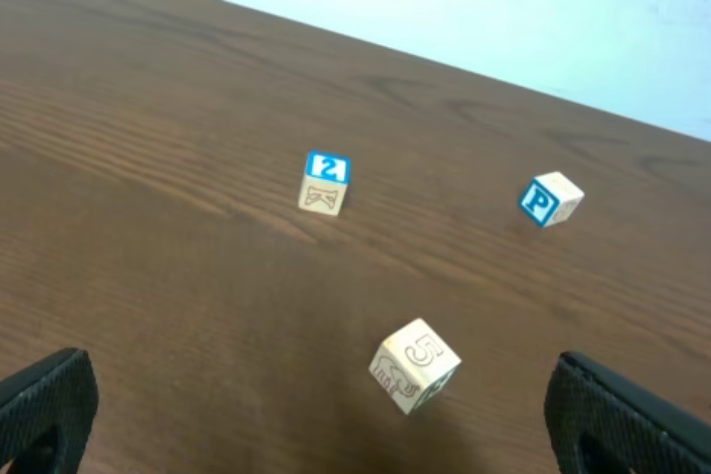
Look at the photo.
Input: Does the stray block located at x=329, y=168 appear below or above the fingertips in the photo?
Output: above
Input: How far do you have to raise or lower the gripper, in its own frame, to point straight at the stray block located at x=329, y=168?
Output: down by 2.2 inches
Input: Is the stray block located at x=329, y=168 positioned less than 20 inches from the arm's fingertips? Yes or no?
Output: yes
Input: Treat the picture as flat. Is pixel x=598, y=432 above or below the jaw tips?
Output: below
